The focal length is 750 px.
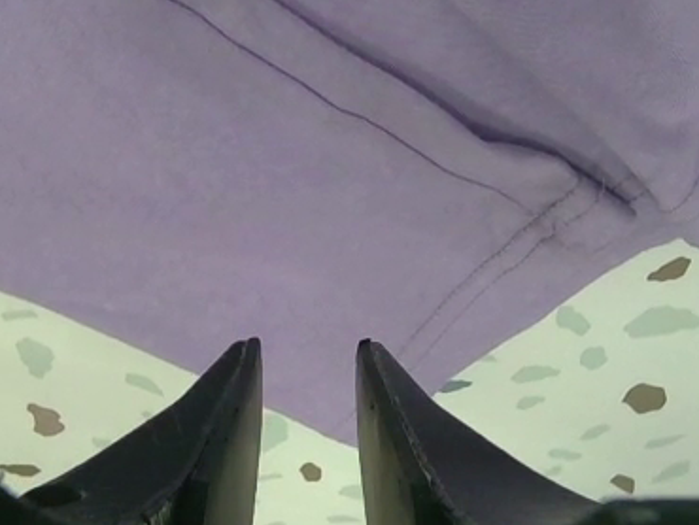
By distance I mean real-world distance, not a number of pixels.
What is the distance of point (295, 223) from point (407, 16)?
0.211ft

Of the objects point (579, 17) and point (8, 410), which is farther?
point (8, 410)

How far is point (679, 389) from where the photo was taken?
0.27 m

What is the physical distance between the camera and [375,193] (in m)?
0.20

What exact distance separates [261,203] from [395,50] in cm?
5.4

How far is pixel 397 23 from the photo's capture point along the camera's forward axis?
0.544 ft

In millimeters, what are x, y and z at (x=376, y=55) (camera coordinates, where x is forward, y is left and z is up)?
(171, -6, 47)

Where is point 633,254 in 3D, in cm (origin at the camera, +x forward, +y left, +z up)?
(21.9, -8.2, 0.2)

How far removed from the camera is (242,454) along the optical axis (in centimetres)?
11.3

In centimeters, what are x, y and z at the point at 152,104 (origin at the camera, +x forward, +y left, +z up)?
(17.5, 4.7, 3.8)

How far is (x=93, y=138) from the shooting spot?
180 mm

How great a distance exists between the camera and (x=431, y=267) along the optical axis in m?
0.22

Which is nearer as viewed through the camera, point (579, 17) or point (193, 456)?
point (193, 456)

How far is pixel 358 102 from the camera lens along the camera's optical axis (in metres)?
0.18

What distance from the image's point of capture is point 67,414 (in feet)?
0.84

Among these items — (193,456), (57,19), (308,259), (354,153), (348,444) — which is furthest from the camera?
(348,444)

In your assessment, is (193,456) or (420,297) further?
(420,297)

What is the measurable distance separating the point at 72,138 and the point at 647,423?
0.22 meters

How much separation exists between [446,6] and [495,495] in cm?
12.0

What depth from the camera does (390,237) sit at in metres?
0.21

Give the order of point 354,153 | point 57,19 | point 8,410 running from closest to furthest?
1. point 57,19
2. point 354,153
3. point 8,410

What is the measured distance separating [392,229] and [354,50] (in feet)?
0.18

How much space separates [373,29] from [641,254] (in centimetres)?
10.8
